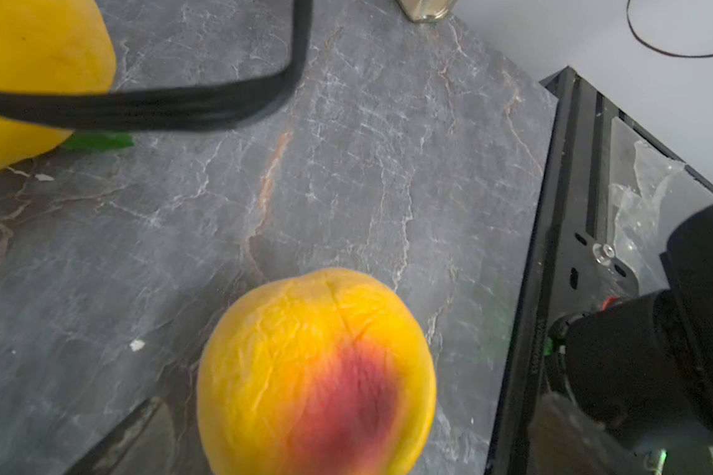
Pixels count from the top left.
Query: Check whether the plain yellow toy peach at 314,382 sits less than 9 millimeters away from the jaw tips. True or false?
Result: false
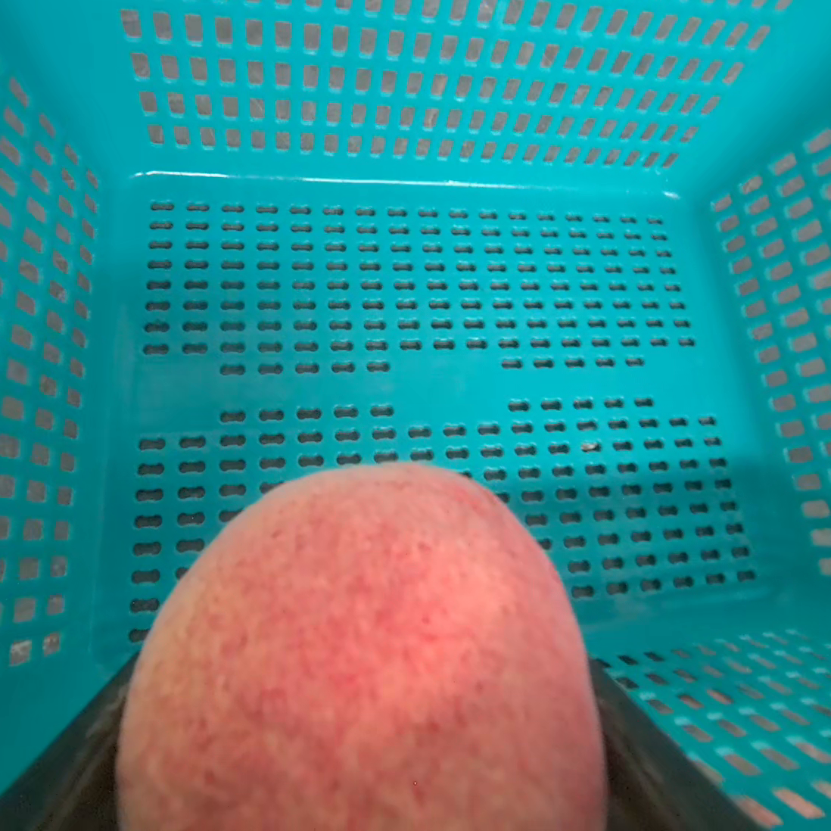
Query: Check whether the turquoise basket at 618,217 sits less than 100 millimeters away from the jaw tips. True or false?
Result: false
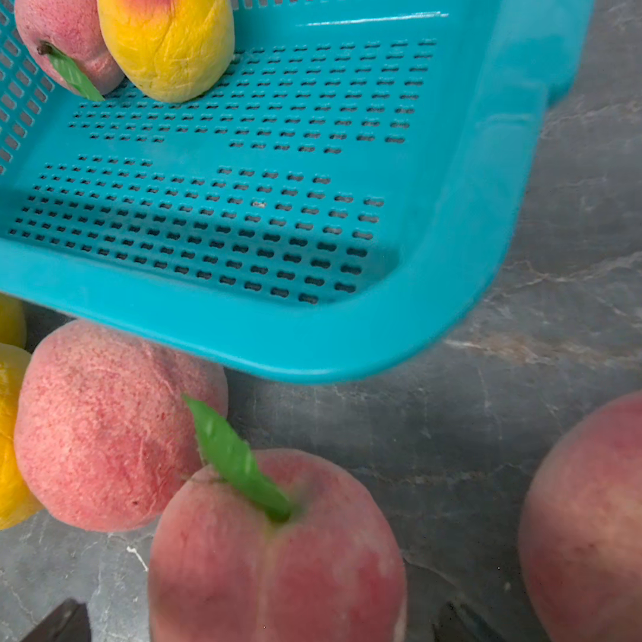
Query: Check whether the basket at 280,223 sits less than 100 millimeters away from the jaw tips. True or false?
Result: false
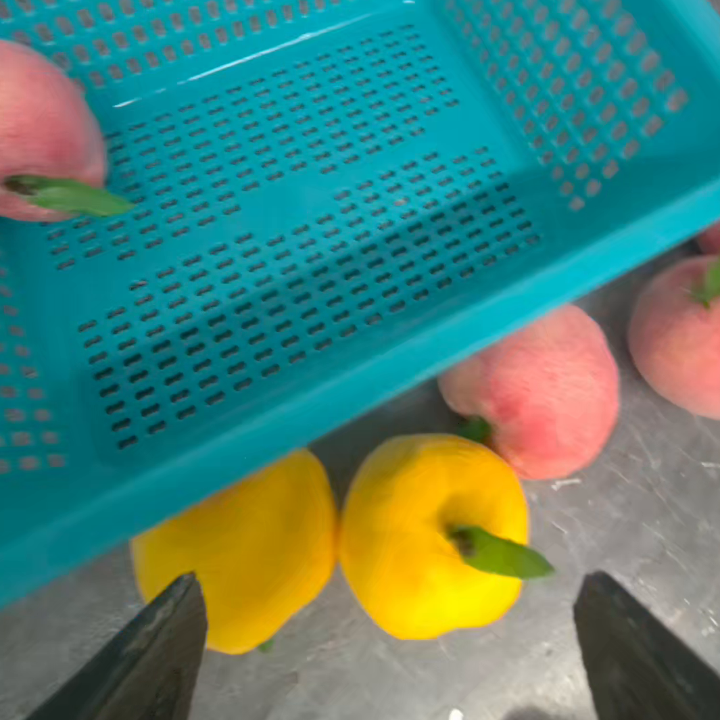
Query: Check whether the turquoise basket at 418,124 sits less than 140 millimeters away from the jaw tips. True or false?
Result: false
